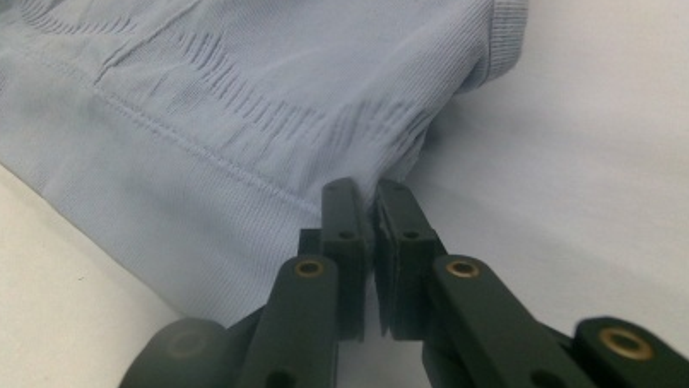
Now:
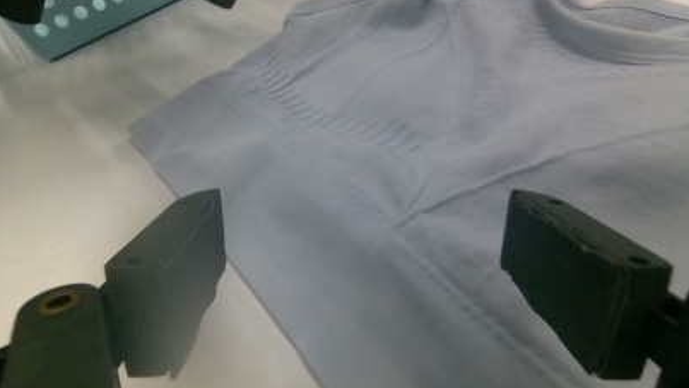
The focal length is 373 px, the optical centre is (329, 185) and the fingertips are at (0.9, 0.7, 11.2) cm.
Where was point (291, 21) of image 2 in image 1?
out of view
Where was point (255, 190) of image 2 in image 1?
[8, 98]
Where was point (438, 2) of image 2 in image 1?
out of view
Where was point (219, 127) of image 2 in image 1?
out of view
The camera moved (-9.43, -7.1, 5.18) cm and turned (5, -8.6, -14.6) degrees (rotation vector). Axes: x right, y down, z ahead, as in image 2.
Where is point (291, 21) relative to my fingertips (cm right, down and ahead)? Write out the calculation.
Match in image 1: out of view, so can't triangulate
Depth by eye ≈ 26.2 cm
Right of the camera = (x - centre x) · depth / focal length = (291 - 329) · 26.2 / 373 = -2.7 cm
Down from the camera = (y - centre y) · depth / focal length = (21 - 185) · 26.2 / 373 = -11.5 cm
Offset = (right, down, depth) - fingertips = (-2.7, -11.5, 26.2) - (0.9, 0.7, 11.2) = (-3.6, -12.2, 15.0) cm
Between the fingers? no
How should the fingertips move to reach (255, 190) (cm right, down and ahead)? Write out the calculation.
Match in image 1: (8, 98)
Lens distortion: small
With the camera's turn undone = (8, 98) rotated by (-5, 8.6, 14.6) degrees = (124, 77)
Parallax in x = 124 - 255 = -131 px
Pixels from centre = 124 - 329 = -205 px
Depth = (focal length · move right - pixels from centre · move ahead) / parallax = (373 · (-9.43) - (-205) · 5.18) / (-131) = (-3517.39 - (-1061.9)) / (-131) = -2455.49 / (-131) = 18.7 cm
Right of the camera = (x - centre x) · depth / focal length = (255 - 329) · 18.7 / 373 = -3.7 cm
Down from the camera = (y - centre y) · depth / focal length = (190 - 185) · 18.7 / 373 = 0.3 cm
Offset = (right, down, depth) - fingertips = (-3.7, 0.3, 18.7) - (0.9, 0.7, 11.2) = (-4.6, -0.4, 7.5) cm
Between the fingers? no
